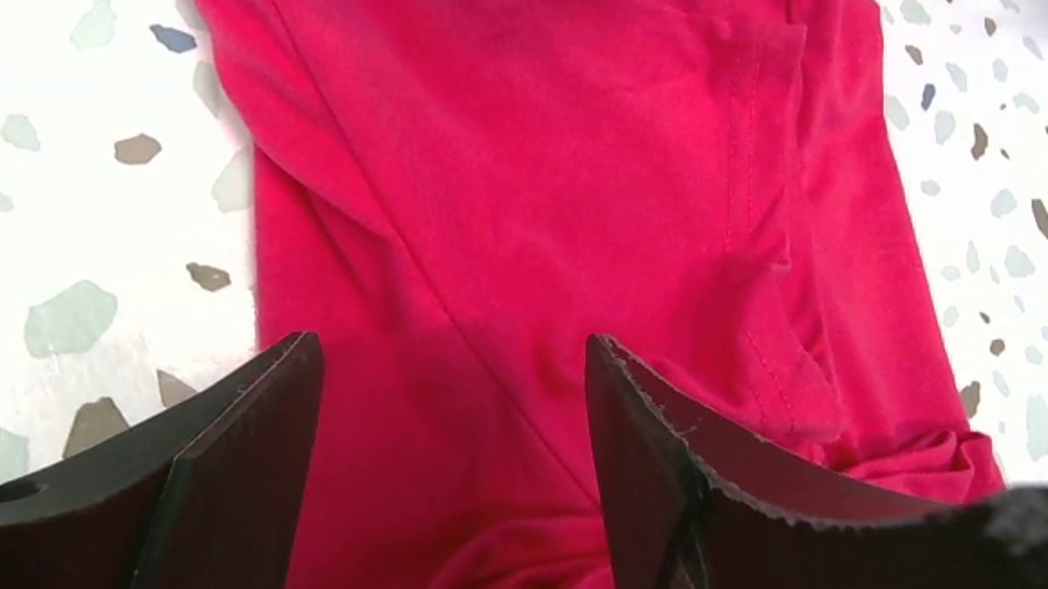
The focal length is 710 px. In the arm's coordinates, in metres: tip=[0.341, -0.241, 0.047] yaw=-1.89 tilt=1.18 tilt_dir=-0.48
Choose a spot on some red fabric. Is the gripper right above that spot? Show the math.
Red fabric: at (548, 116)
Going straight down, the gripper lands at: (414, 366)
Offset right in the picture ≈ 0.039 m
Offset up in the picture ≈ 0.076 m
Picture right, in the arm's axes = (cos(yaw), sin(yaw)) = (cos(-1.89), sin(-1.89)) = (-0.314, -0.949)
Picture up, in the arm's axes = (-sin(yaw), cos(yaw)) = (0.949, -0.314)
Move = offset right × picture right + offset up × picture up = 0.039 × (-0.314, -0.949) + 0.076 × (0.949, -0.314) = (0.060, -0.061) m
New position = tip + move = (0.341, -0.241) + (0.060, -0.061) = (0.401, -0.302) m
Length of the move = √(0.060² + (-0.061)²) = 0.086 m
Lined up (within 0.02 m)? 0.086 ≥ 0.02, so no
